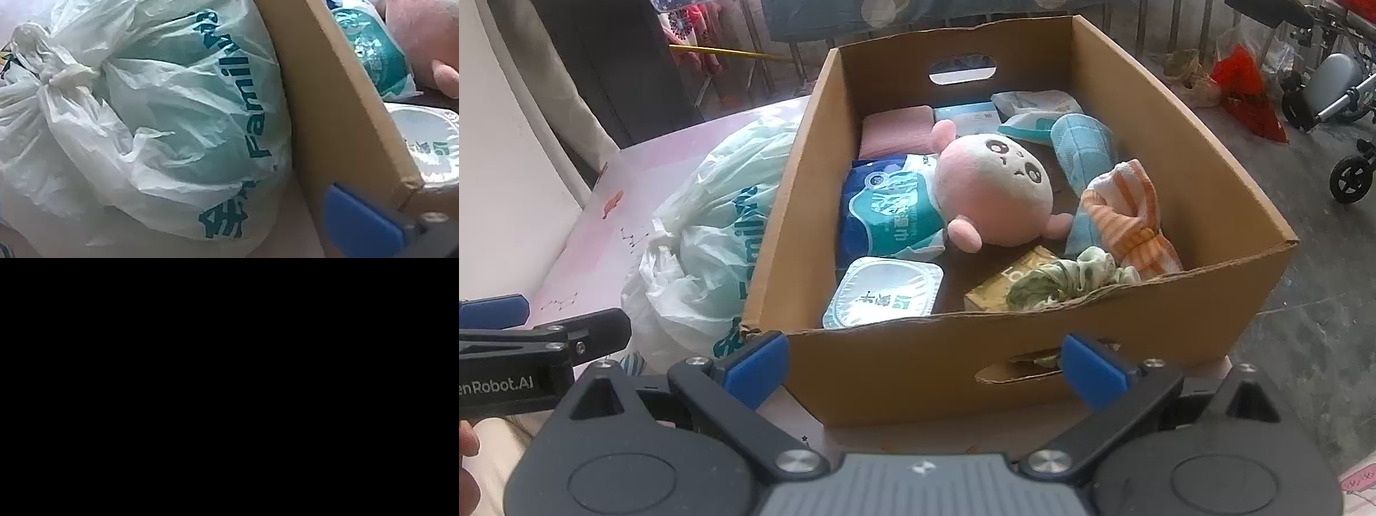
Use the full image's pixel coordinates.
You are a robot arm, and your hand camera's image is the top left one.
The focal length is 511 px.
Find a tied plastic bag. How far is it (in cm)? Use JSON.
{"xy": [156, 93], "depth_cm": 26.3}
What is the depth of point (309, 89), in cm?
26.6
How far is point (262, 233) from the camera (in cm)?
25.8
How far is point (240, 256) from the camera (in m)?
0.253
